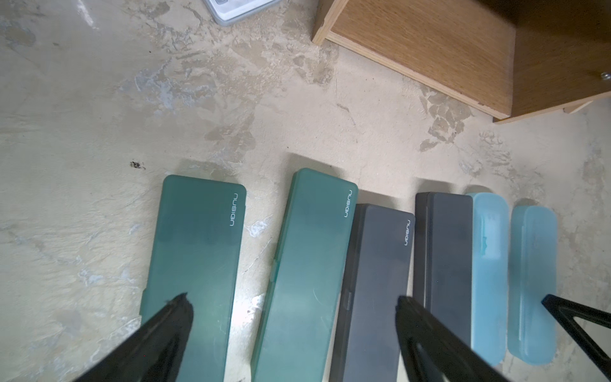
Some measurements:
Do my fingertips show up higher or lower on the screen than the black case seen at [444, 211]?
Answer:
lower
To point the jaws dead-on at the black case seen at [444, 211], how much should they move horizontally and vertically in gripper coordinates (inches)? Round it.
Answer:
right: 7 inches and down: 2 inches
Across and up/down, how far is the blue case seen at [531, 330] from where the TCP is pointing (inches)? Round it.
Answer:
right: 14 inches and down: 9 inches
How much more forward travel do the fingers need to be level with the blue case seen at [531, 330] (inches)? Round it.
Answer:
5 inches
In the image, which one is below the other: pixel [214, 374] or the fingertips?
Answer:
pixel [214, 374]
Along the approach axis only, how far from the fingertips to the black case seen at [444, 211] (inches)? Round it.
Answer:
6 inches
